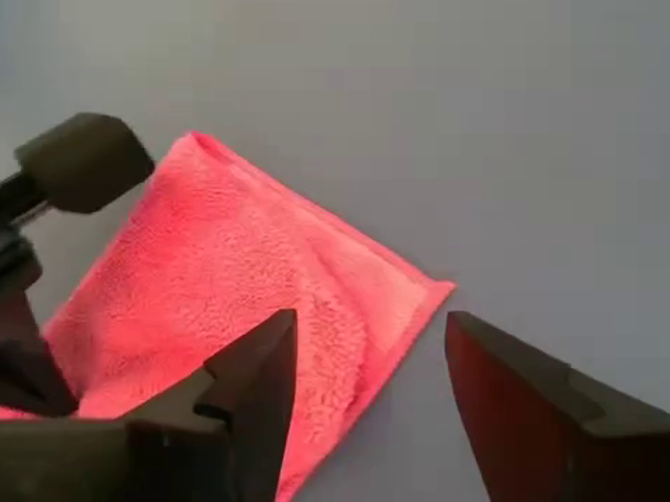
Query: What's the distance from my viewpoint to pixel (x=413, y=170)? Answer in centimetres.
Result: 19.5
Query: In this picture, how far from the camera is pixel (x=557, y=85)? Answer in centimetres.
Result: 18.0
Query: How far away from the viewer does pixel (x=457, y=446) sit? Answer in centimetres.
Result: 15.7
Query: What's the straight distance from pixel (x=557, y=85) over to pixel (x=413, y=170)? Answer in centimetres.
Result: 6.4
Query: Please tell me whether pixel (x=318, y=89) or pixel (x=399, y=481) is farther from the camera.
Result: pixel (x=318, y=89)
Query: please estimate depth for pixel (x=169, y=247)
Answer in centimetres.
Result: 21.3
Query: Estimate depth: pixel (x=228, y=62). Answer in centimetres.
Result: 26.4
